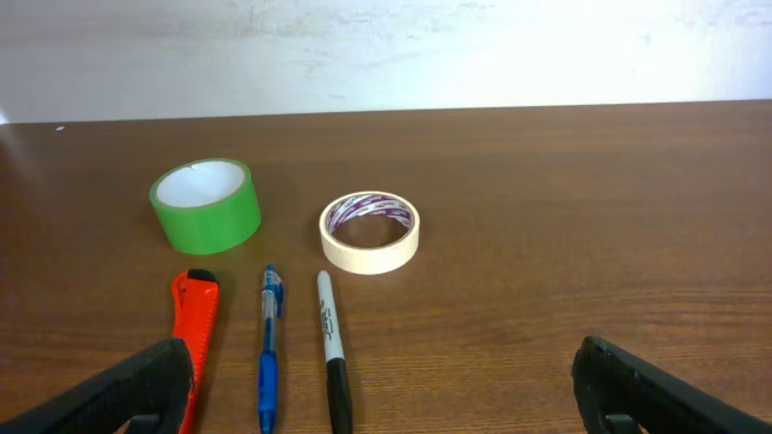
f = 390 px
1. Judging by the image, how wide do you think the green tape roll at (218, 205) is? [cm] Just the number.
8.1
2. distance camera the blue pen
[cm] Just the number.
31.7
